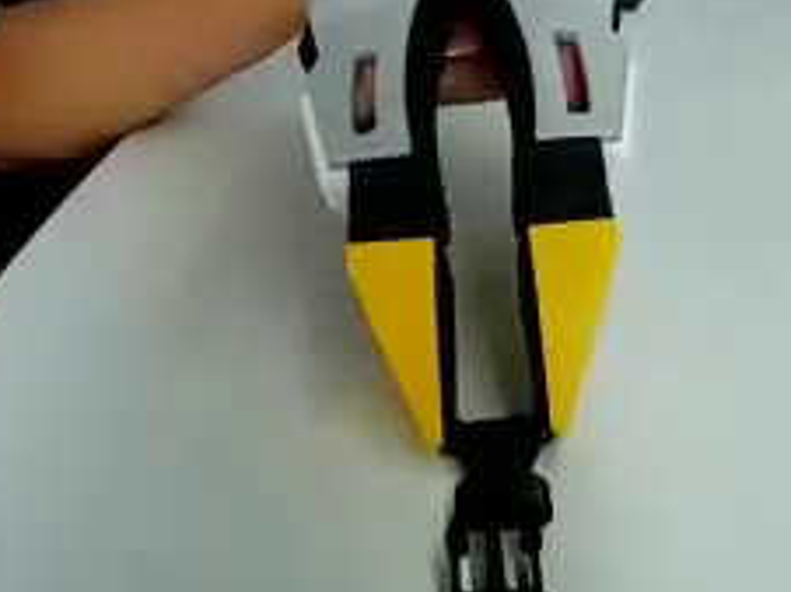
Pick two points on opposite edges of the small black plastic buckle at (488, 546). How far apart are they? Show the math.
Real size ≈ 1.9 cm
Edges: (446, 546), (540, 546)
Apparent size = 540 - 446 = 94 px
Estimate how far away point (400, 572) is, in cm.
14.4
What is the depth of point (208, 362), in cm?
19.7
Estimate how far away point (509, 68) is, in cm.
18.6
